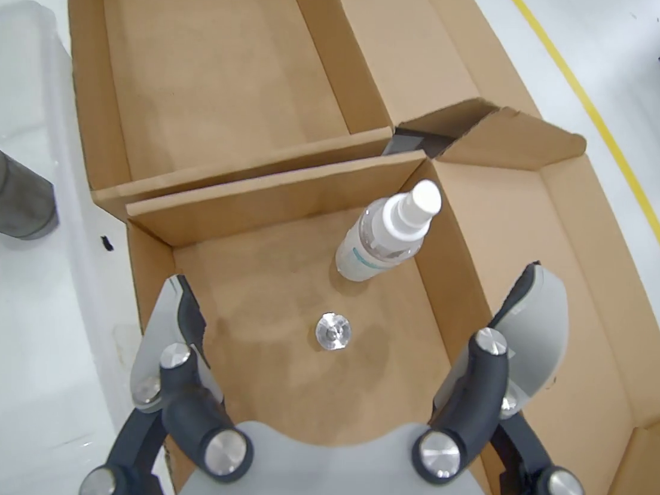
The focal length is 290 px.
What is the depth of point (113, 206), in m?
0.18
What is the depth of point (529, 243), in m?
0.26
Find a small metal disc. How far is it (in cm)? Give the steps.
Position in the image: (333, 328)
Endpoints: (324, 349), (341, 315)
Size in the image = √((341 - 324)² + (349 - 315)²) = 38 px
True size ≈ 3.0 cm
Depth = focal length · true size / size in the image = 290 · 3.0 / 38 = 22.9 cm
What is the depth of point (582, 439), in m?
0.22
